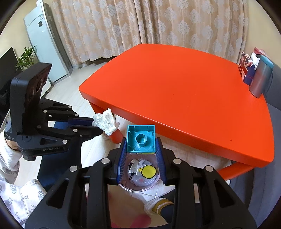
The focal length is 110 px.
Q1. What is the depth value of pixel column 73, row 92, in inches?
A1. approx. 51.1 inches

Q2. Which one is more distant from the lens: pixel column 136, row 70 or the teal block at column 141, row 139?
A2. pixel column 136, row 70

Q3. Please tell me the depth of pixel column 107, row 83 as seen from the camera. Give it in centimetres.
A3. approx. 35.1 centimetres

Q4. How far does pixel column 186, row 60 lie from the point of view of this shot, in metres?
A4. approx. 0.395 metres

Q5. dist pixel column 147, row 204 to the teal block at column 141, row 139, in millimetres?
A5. approx. 553 millimetres

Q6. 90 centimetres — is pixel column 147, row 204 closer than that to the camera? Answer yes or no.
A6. yes

